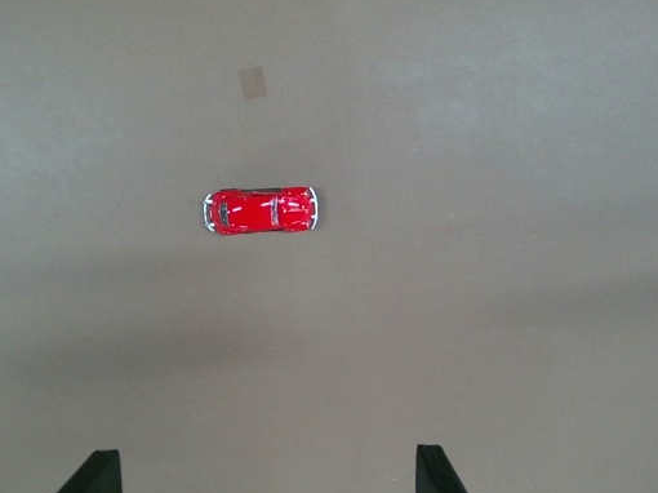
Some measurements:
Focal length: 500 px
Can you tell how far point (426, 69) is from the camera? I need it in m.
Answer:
0.508 m.
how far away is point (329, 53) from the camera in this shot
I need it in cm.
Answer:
50.2 cm.
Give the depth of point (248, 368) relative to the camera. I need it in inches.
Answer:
21.9 in.
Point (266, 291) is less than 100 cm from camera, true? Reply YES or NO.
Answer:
YES.
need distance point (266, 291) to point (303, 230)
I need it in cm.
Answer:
8.2 cm.
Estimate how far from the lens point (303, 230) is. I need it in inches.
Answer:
20.4 in.
